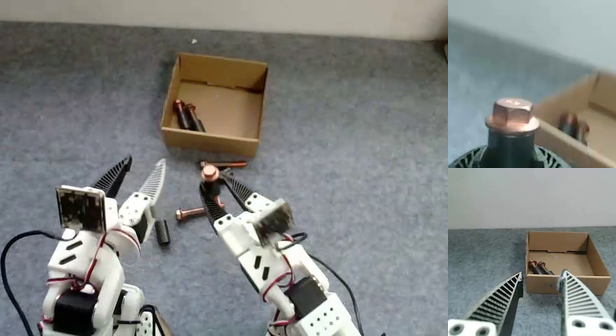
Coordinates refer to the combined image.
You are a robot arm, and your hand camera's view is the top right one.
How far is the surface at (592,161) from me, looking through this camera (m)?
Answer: 0.238
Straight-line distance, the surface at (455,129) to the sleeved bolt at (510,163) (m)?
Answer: 0.248
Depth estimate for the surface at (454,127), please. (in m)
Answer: 0.338
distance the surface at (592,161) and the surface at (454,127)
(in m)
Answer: 0.175
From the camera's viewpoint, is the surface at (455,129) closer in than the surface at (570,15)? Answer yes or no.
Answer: Yes
